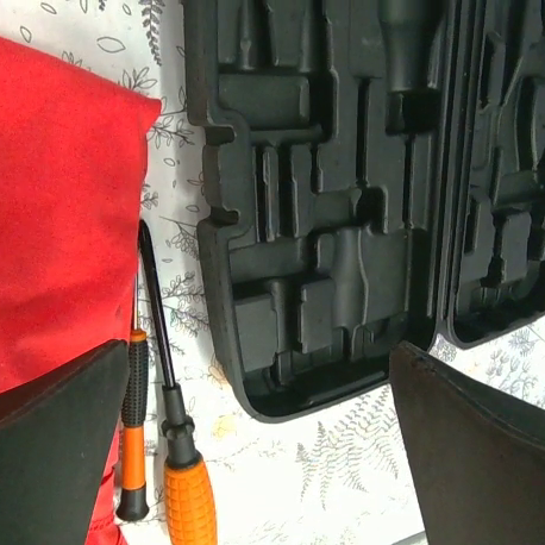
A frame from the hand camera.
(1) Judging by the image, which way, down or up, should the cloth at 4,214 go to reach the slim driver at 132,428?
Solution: down
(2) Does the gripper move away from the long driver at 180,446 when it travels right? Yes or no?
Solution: yes
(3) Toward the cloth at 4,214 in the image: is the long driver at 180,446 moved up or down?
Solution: up
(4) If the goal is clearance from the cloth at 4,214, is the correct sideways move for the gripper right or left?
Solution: right
